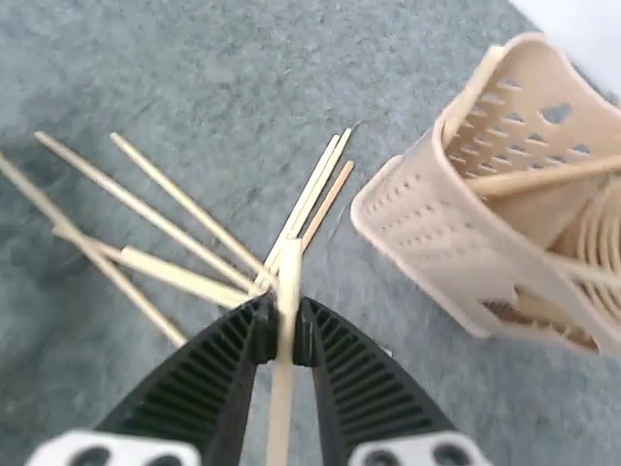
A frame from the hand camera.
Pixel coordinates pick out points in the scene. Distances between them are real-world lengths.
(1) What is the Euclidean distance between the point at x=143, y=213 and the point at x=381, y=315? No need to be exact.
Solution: 182mm.
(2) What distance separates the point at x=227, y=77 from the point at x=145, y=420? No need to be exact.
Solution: 287mm.
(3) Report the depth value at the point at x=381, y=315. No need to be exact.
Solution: 314mm.
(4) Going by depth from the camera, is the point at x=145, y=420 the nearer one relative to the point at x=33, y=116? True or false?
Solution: True.
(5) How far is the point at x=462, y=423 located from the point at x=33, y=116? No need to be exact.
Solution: 368mm.
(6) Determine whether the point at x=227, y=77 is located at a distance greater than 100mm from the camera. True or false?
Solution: True.
